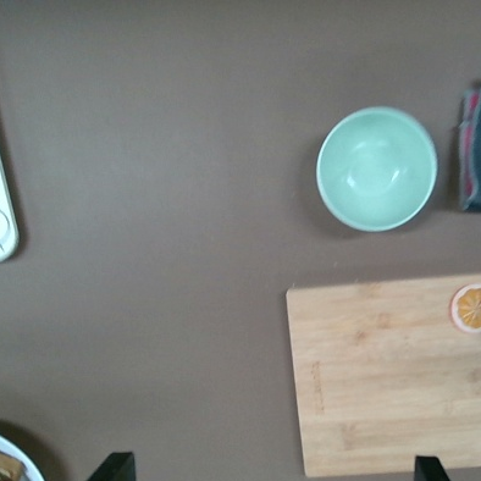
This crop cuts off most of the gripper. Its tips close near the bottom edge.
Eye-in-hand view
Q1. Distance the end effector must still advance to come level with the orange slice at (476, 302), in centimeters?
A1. 37.0

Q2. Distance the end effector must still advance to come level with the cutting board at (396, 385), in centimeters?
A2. 38.5

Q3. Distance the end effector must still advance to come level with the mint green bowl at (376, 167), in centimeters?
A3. 37.2

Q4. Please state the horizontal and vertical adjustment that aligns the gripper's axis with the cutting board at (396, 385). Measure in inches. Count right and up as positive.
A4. (+4.5, -3.6)

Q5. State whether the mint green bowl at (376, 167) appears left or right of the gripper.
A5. right

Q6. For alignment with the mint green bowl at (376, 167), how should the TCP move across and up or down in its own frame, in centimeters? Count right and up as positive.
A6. (+8.6, +15.7)

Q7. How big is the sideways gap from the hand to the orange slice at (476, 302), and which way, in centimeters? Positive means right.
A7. +20.2

